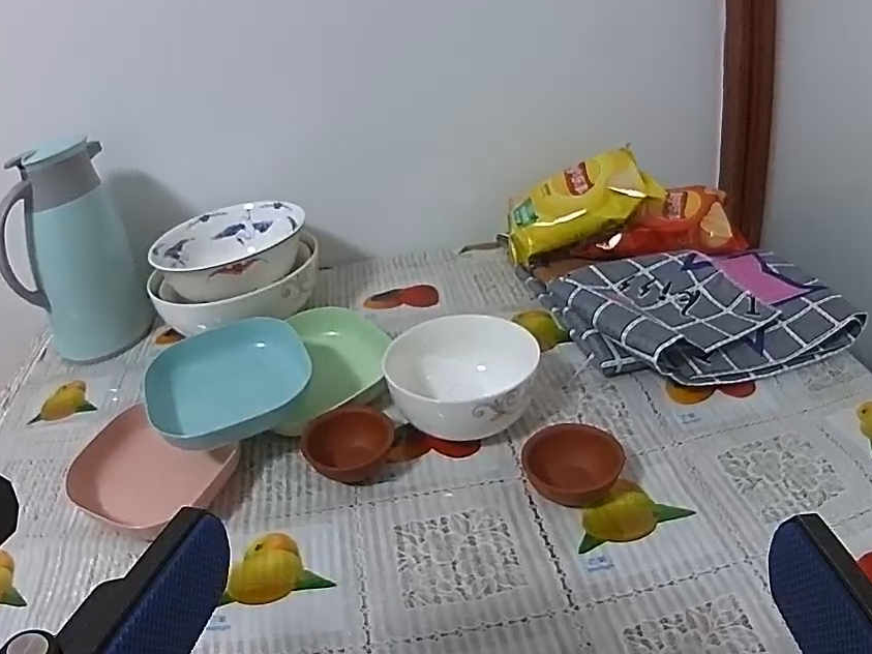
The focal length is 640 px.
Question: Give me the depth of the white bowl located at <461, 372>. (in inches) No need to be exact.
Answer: around 21 inches

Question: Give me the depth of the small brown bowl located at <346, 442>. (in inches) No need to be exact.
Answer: around 19 inches

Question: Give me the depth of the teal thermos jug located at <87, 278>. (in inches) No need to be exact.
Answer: around 22 inches

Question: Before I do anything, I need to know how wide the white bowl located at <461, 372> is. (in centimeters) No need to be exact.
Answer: around 11 centimeters

